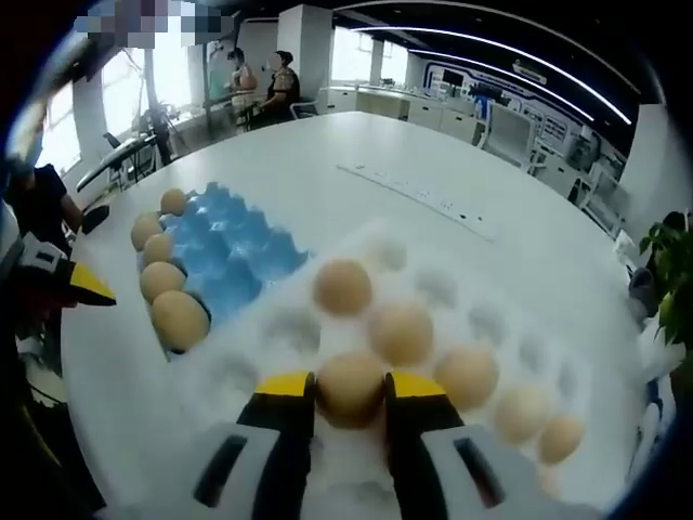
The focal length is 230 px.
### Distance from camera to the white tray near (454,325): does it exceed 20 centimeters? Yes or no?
no

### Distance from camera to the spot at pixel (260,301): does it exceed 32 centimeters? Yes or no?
no

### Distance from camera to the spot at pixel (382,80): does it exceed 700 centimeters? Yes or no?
no

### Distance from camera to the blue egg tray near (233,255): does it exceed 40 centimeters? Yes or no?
no

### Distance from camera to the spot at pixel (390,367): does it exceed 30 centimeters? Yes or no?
no

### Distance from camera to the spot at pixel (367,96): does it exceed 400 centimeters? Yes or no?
no

